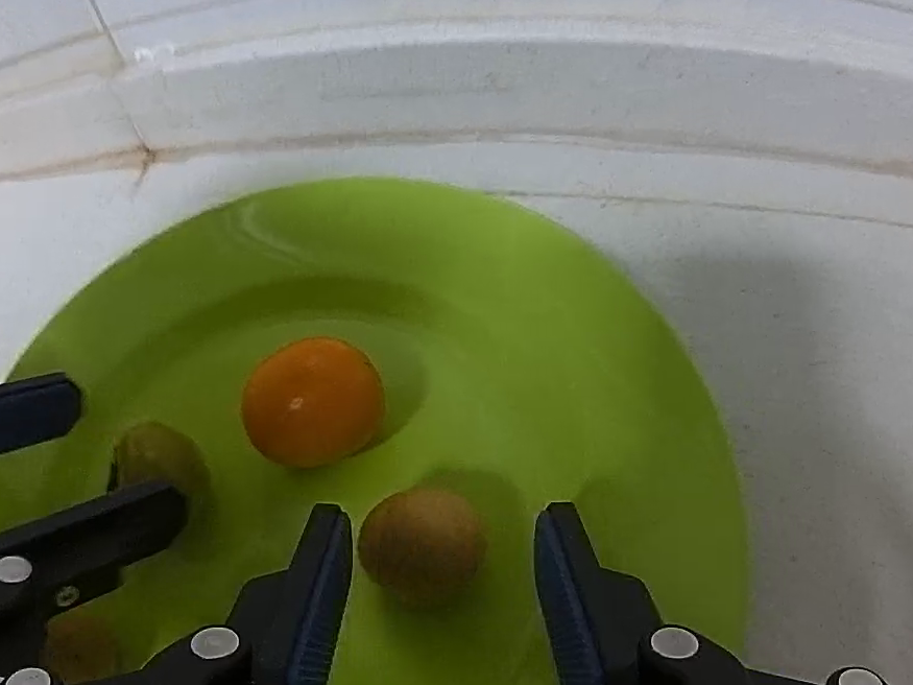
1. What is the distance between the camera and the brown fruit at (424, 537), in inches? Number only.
4.7
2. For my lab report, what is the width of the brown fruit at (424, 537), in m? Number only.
0.024
